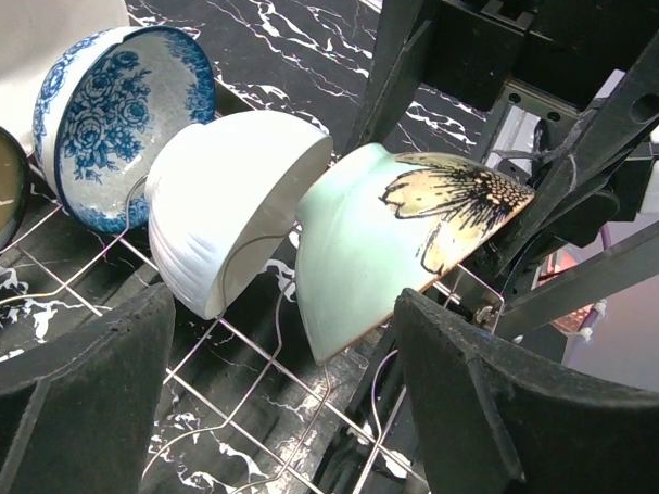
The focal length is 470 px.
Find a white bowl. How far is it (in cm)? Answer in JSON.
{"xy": [236, 168], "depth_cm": 20.6}
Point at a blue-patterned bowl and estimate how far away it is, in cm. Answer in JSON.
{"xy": [127, 90], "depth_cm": 28.9}
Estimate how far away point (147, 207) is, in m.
0.300
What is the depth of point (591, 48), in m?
0.184
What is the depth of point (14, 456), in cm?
6.5
